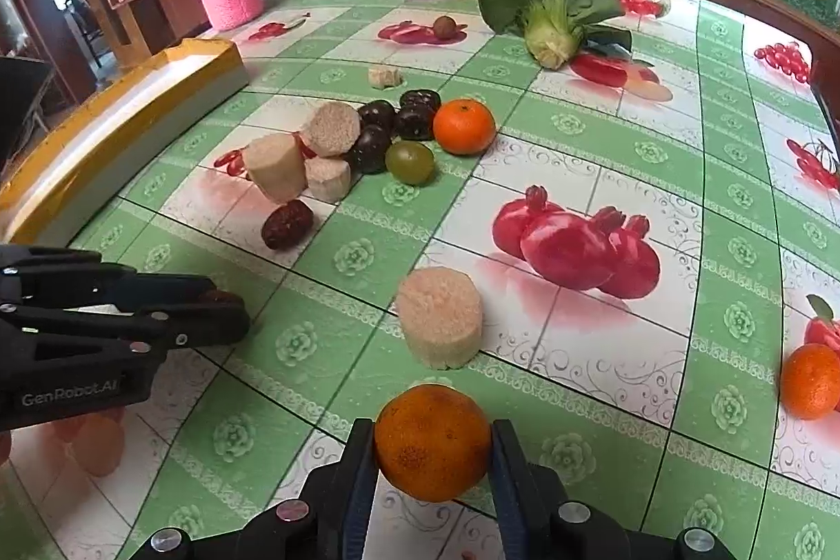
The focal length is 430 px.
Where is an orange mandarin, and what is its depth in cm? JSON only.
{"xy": [433, 450], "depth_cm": 9.7}
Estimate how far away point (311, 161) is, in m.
0.218
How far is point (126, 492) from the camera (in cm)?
15.4
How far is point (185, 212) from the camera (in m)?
0.239
